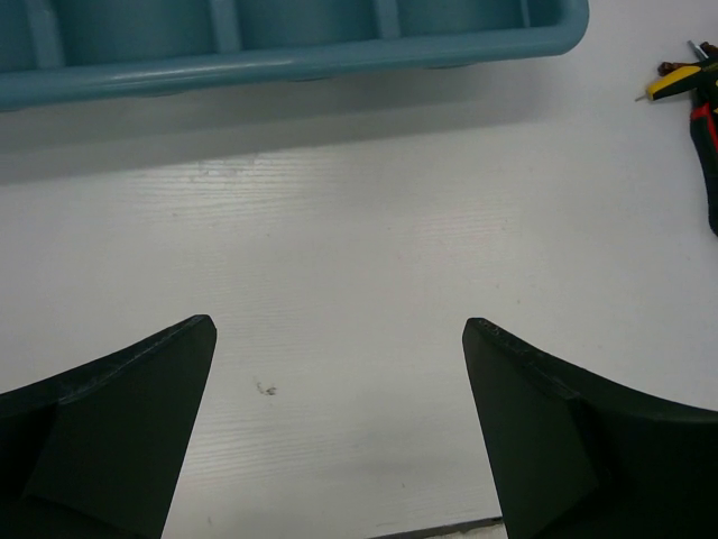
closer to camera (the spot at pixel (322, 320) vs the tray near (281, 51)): the tray near (281, 51)
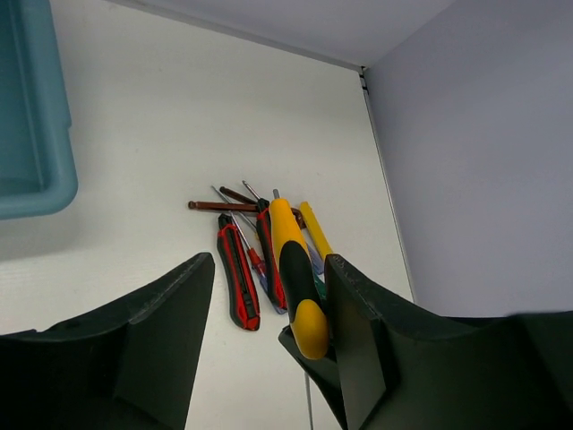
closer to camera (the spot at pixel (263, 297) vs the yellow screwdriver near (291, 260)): the yellow screwdriver near (291, 260)
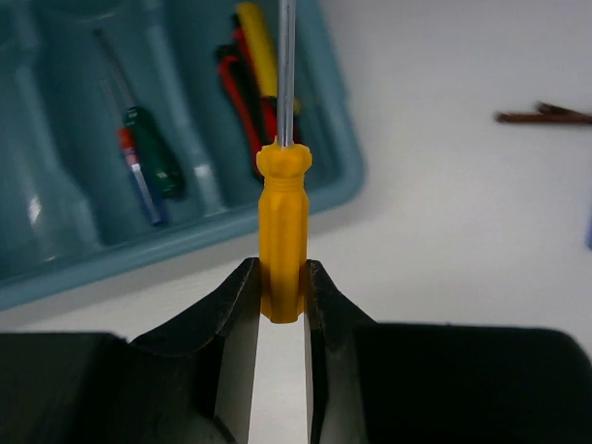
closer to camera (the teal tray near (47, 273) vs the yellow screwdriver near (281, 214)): the yellow screwdriver
